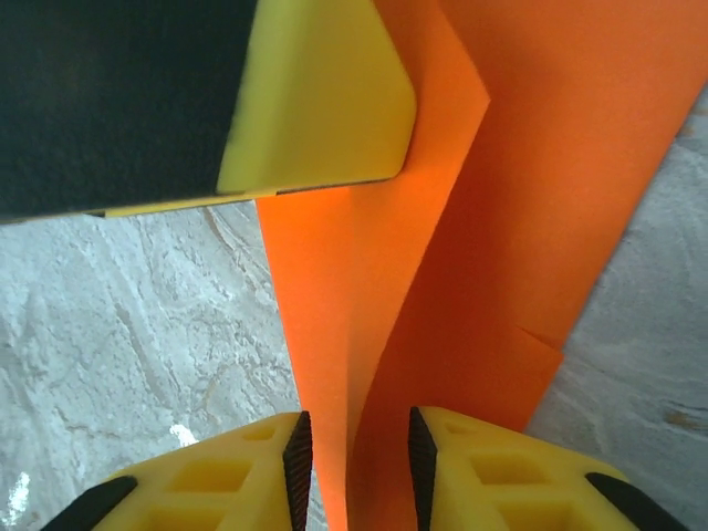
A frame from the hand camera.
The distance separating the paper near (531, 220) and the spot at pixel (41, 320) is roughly 20.8cm.
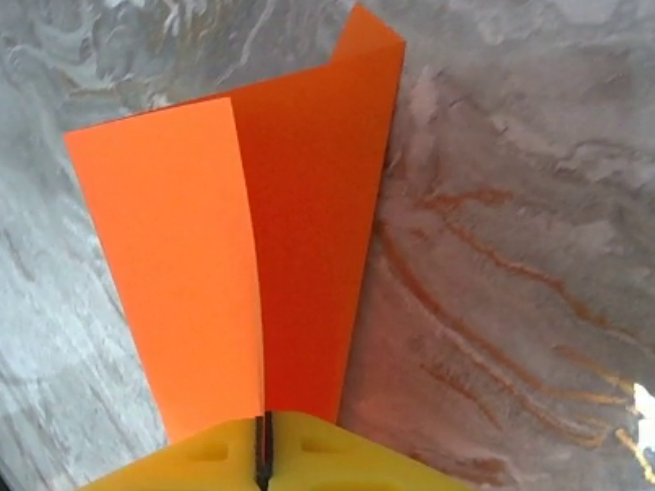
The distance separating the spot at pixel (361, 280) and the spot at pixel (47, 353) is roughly 21.5cm.
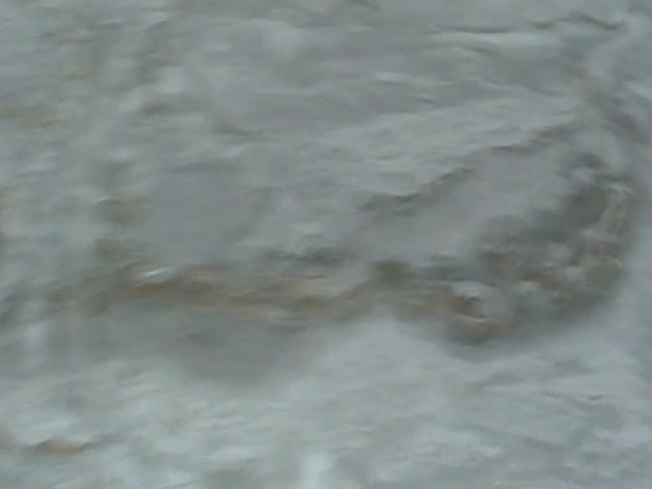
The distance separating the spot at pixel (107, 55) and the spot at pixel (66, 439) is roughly 15.1cm.
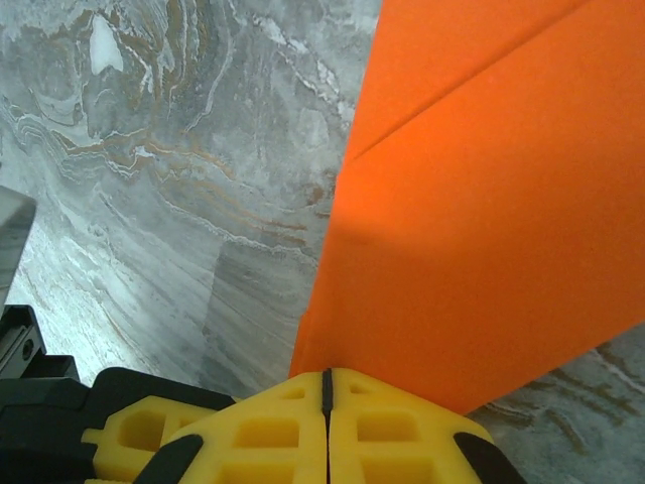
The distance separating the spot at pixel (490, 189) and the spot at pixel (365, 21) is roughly 3.9cm.
